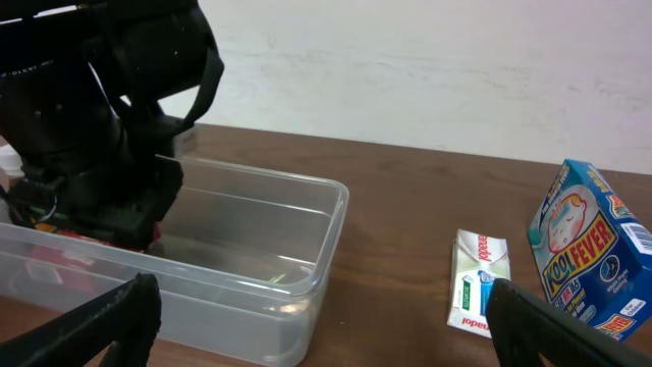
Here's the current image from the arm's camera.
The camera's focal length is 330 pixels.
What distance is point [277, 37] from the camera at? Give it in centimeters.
Approximately 55.7 cm.

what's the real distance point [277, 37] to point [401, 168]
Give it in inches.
Approximately 12.0 in.

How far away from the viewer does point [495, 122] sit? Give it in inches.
Approximately 22.1 in.

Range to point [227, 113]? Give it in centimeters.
Approximately 64.6 cm.

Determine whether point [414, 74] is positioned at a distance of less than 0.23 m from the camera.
No.

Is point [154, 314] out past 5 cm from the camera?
Yes.

